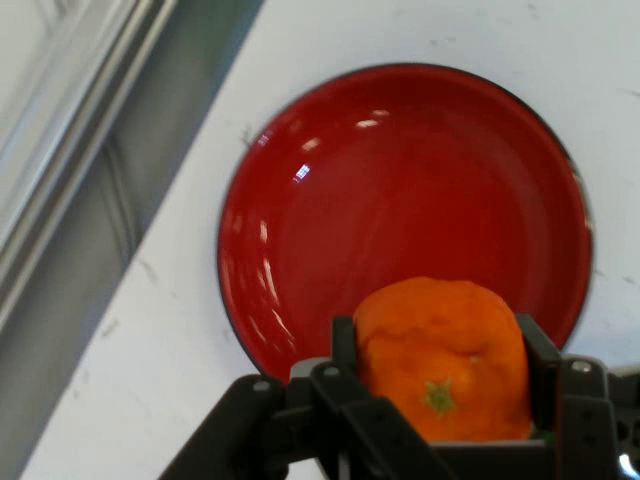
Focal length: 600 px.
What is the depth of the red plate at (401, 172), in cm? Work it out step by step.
Physical span ≈ 24.1 cm
Edge pixels: (219, 237), (580, 192)
Span in pixels = √((580 - 219)² + (237 - 192)²) = 364 px
Depth = focal length × physical span / span in pixels = 600 × 24.1 / 364 = 39.7 cm
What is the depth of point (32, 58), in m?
0.53
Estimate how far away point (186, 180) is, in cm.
48.2
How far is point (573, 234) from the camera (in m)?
0.38
